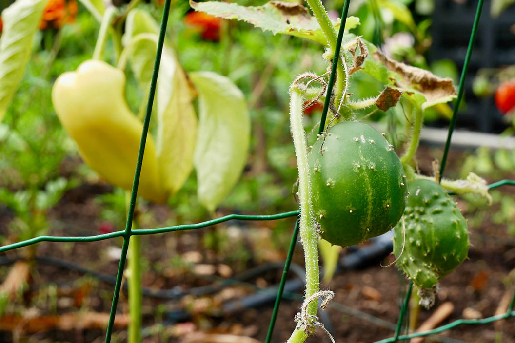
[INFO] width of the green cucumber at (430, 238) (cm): 3
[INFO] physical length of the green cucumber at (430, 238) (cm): 5
